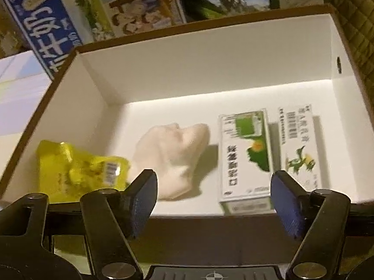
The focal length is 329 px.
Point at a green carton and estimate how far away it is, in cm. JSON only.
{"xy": [245, 151], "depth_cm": 34.1}
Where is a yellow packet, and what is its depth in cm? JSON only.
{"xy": [80, 172], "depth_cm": 34.0}
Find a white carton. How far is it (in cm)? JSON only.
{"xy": [299, 142], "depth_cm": 33.9}
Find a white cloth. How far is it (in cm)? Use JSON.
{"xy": [173, 153], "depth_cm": 34.3}
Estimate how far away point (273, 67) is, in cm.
41.9
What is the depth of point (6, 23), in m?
1.14
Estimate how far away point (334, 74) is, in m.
0.40
